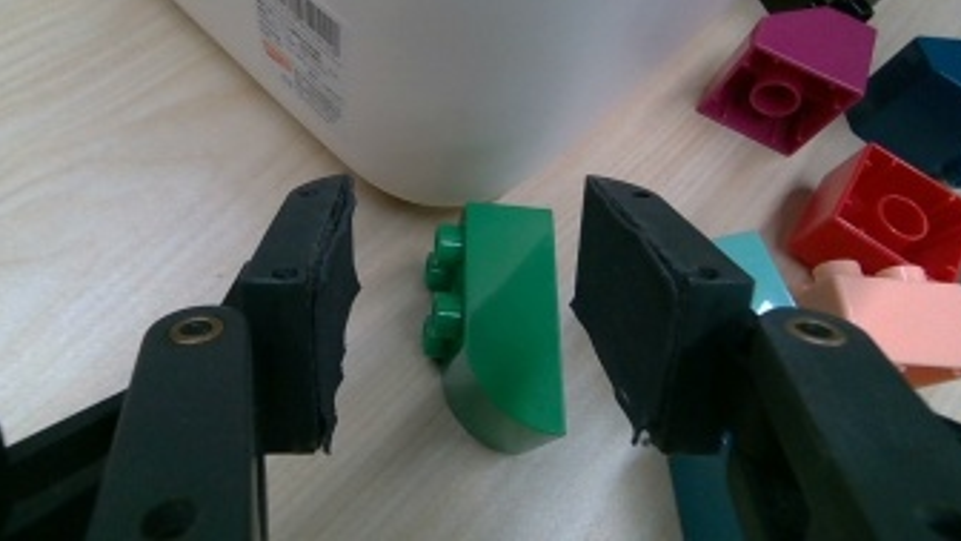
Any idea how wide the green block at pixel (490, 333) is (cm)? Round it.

It's about 3 cm across.

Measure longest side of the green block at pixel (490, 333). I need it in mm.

About 52 mm.

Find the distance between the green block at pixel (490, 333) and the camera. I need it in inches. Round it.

5 in, roughly.

